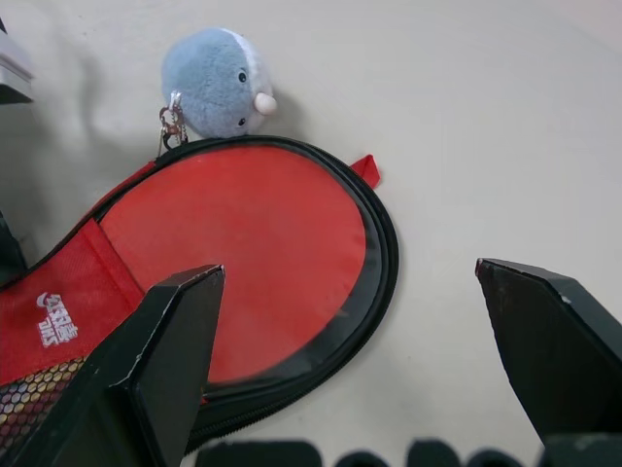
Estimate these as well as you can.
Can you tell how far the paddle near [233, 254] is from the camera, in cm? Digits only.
23.2

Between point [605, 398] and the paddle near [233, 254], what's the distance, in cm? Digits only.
19.4

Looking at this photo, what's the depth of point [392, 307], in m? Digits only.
0.236

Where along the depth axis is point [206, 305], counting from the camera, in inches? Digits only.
3.5

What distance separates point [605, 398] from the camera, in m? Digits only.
0.061

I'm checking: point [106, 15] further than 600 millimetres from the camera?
No

